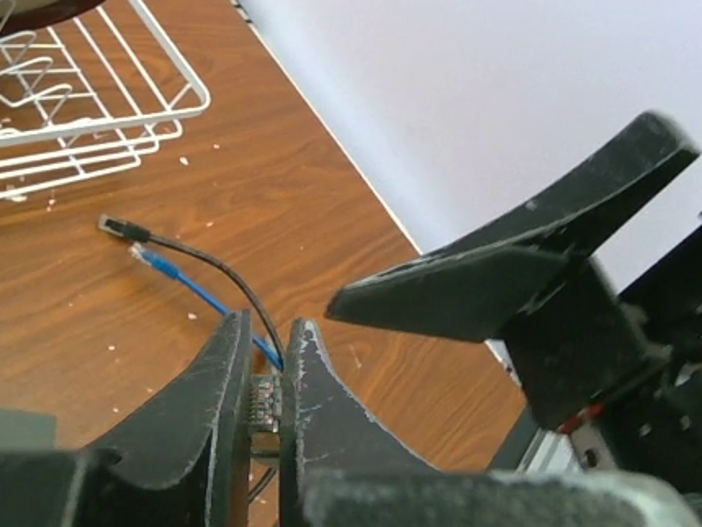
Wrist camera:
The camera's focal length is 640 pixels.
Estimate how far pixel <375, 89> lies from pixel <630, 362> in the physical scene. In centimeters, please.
roughly 72.0 cm
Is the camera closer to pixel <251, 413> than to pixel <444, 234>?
yes
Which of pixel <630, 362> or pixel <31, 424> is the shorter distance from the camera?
Pixel <630, 362> is closer.
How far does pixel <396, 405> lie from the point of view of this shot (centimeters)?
It's roughly 65.0 cm from the lens.
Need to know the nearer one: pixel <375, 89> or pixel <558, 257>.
The closer one is pixel <558, 257>.
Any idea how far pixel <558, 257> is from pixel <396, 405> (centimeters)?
Best guess: 45.6 cm.
